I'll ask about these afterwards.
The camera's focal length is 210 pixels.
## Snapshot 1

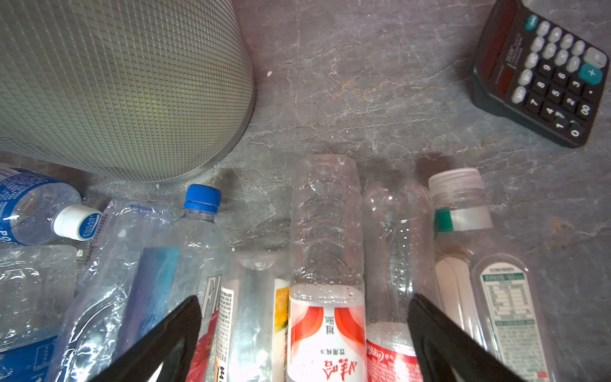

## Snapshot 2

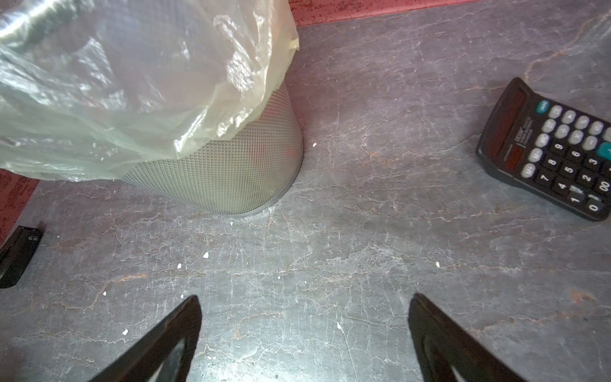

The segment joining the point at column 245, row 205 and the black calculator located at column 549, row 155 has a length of 37.9 centimeters.
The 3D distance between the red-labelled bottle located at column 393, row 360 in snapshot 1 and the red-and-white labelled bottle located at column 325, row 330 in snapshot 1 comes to 5.1 centimeters.
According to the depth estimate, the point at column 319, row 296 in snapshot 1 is 15.7 centimeters from the camera.
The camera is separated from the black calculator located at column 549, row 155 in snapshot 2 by 25.0 centimeters.
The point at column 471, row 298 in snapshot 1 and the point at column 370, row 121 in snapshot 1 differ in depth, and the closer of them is the point at column 471, row 298 in snapshot 1.
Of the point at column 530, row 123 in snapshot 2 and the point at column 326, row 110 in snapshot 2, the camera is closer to the point at column 530, row 123 in snapshot 2.
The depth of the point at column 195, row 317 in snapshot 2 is 9.4 centimeters.
